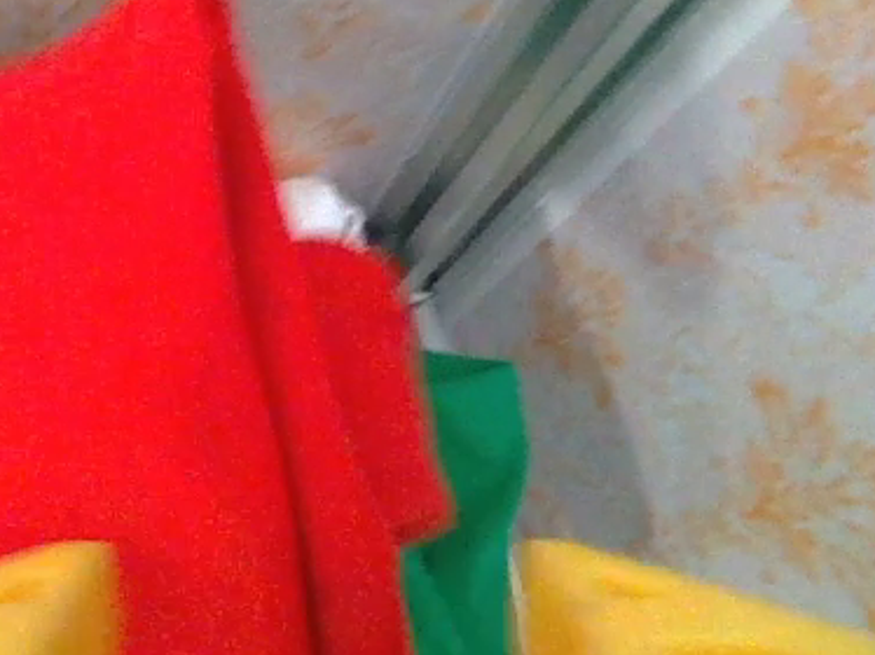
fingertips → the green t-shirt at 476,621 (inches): 6.1
